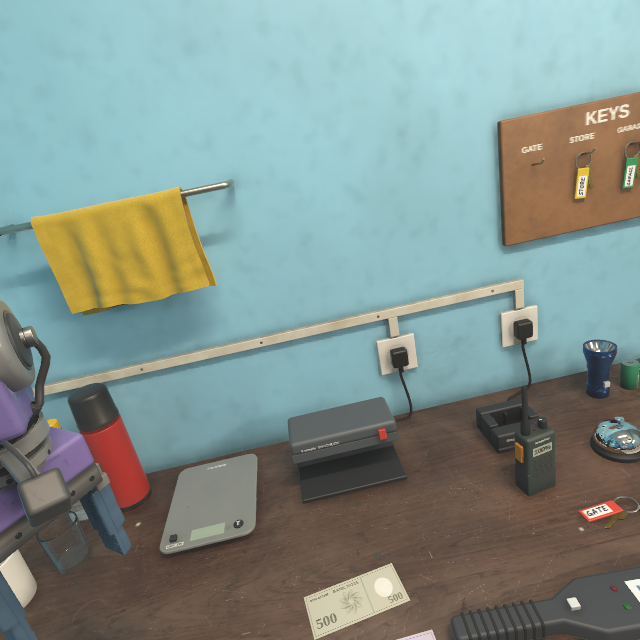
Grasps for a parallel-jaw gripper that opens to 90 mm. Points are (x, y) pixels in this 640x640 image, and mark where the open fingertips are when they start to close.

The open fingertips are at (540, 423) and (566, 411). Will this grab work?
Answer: No

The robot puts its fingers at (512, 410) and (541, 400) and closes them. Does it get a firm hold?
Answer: Yes

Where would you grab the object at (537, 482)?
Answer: [[518, 395], [540, 408]]

